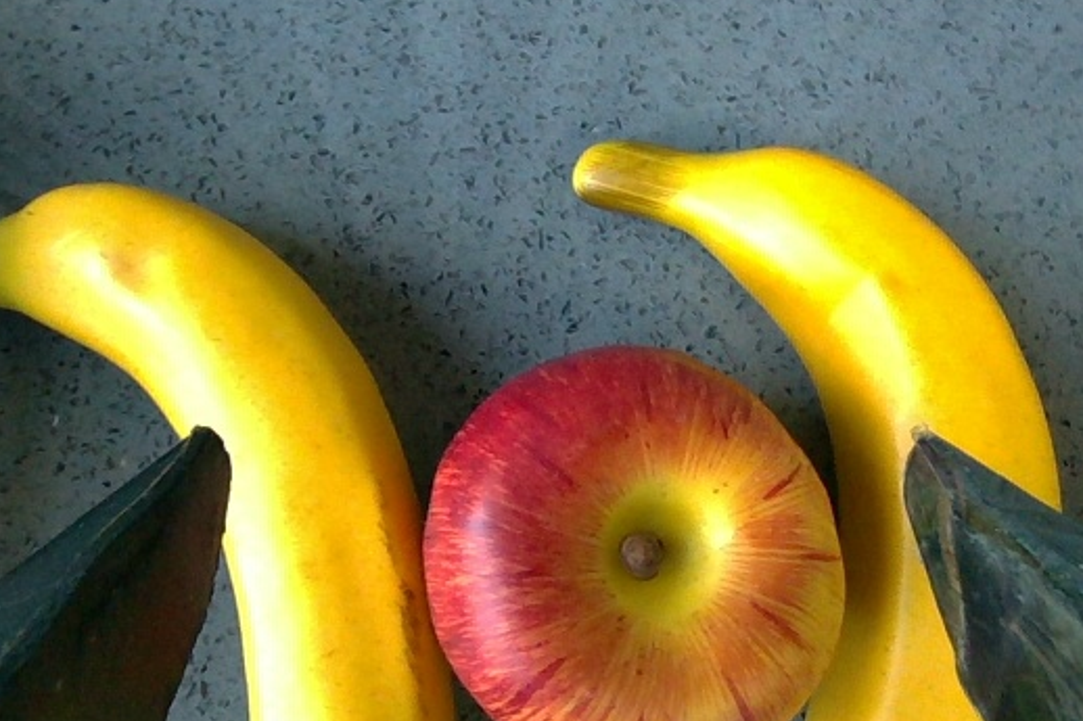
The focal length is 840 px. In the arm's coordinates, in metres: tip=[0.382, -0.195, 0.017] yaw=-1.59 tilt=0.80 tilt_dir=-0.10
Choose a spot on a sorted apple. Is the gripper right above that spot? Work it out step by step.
Sorted apple: pixel (636, 565)
Going straight down, the gripper lands at: (521, 470)
Gap right in the image ≈ 0.018 m
Gap up in the image ≈ -0.015 m
Image right, in the arm's axes = (cos(yaw), sin(yaw)) = (cos(-1.59), sin(-1.59)) = (-0.019, -1.000)
Image up, in the arm's axes = (-sin(yaw), cos(yaw)) = (1.000, -0.019)
Move = gap right × image right + gap up × image up = 0.018 × (-0.019, -1.000) + (-0.015) × (1.000, -0.019) = (-0.015, -0.018) m
Target = tip + move = (0.382, -0.195) + (-0.015, -0.018) = (0.367, -0.213) m
Distance to move = √((-0.015)² + (-0.018)²) = 0.023 m
Lined up (within 0.02 m)? 0.023 ≥ 0.02, so no
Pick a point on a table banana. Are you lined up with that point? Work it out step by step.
Table banana: pixel (906, 343)
Going straight down, the gripper lands at: (521, 470)
Gap right in the image ≈ 0.081 m
Gap up in the image ≈ 0.028 m
Image right, in the arm's axes = (cos(yaw), sin(yaw)) = (cos(-1.59), sin(-1.59)) = (-0.019, -1.000)
Image up, in the arm's axes = (-sin(yaw), cos(yaw)) = (1.000, -0.019)
Move = gap right × image right + gap up × image up = 0.081 × (-0.019, -1.000) + 0.028 × (1.000, -0.019) = (0.026, -0.082) m
Target = tip + move = (0.382, -0.195) + (0.026, -0.082) = (0.408, -0.277) m
Distance to move = √(0.026² + (-0.082)²) = 0.086 m
Lined up (within 0.02 m)? 0.086 ≥ 0.02, so no
